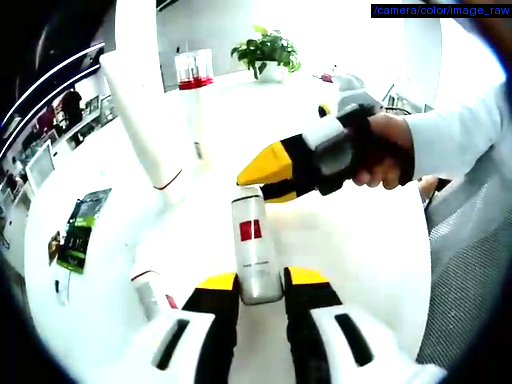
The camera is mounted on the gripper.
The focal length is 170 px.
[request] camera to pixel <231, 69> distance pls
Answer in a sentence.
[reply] As far as I can tell, pixel <231, 69> is 2038 mm from the camera.
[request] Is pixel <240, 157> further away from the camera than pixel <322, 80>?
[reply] No.
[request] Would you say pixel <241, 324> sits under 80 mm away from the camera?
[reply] No.
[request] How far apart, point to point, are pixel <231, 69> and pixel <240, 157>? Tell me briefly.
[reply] From pixel <231, 69> to pixel <240, 157> it is 2564 mm.
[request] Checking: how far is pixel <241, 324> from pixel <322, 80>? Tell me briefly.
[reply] The distance of pixel <241, 324> from pixel <322, 80> is about 1452 mm.
